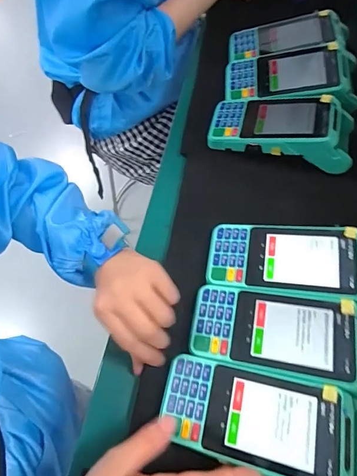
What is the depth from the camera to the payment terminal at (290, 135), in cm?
47.7
